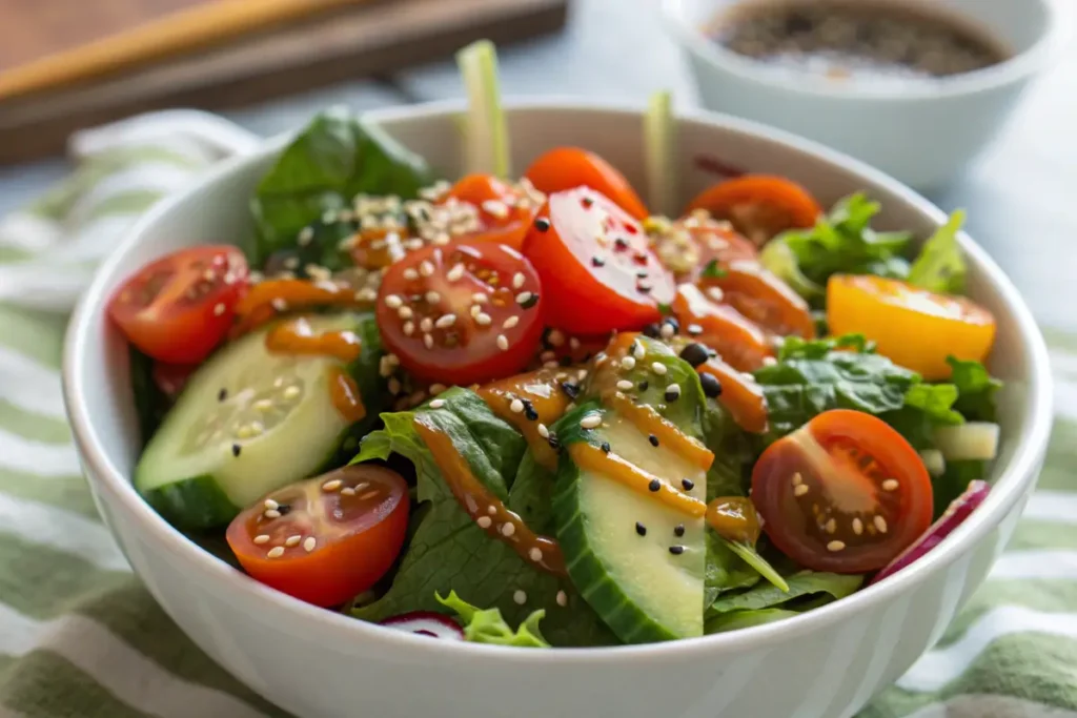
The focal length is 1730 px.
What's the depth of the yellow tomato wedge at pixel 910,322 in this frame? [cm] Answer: 30.2 cm
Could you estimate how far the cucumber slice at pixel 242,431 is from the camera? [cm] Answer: 28.2 cm
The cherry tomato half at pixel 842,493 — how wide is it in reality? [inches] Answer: 1.1 in
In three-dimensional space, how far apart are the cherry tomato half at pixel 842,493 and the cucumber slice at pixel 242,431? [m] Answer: 0.098 m
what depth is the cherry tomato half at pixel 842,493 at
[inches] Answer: 10.9 in
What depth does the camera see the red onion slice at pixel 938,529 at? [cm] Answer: 26.9 cm
